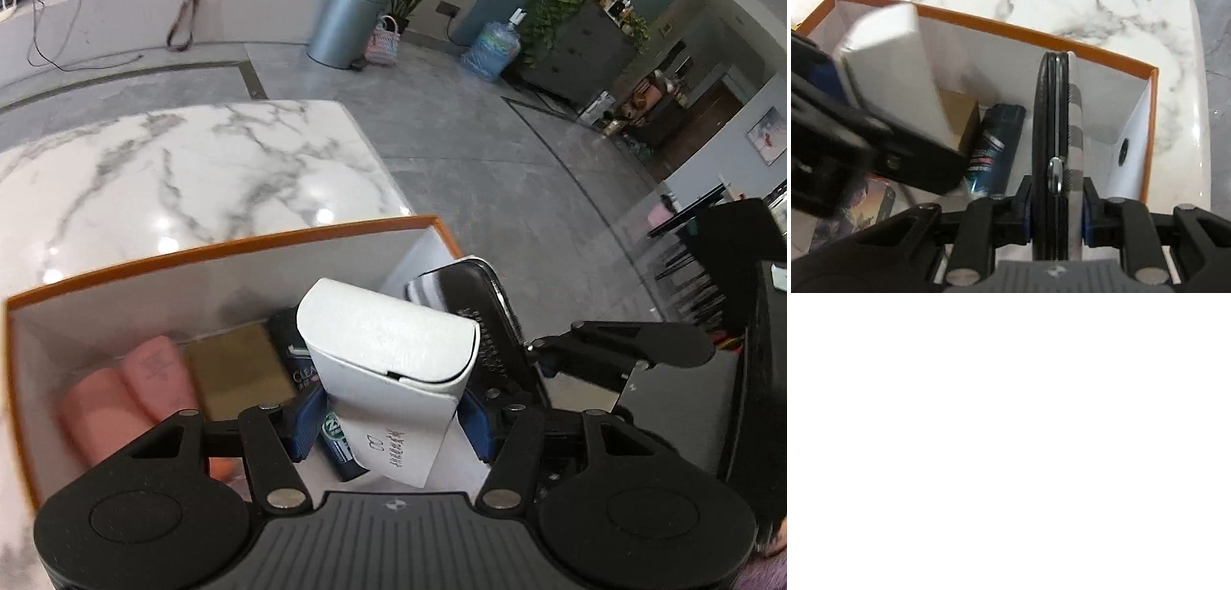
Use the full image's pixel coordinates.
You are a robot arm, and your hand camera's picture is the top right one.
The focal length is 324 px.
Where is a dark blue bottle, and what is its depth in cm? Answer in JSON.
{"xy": [994, 145], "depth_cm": 25.9}
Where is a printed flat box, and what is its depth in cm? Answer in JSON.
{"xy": [861, 210], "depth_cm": 21.8}
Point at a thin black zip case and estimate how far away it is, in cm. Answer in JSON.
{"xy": [1052, 120], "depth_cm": 10.9}
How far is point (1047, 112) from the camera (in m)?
0.11
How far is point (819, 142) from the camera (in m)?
0.05
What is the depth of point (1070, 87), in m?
0.11
